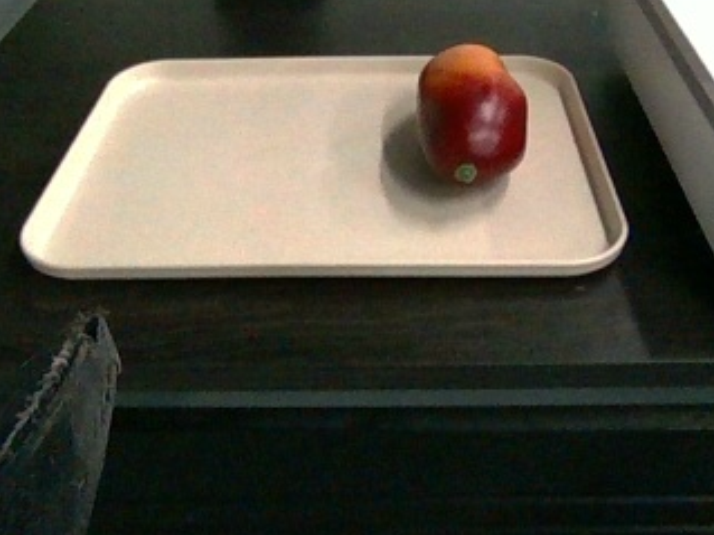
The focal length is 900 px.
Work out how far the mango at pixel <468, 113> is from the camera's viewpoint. I'd say 0.466 m.
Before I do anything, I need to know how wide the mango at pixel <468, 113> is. 0.059 m, roughly.
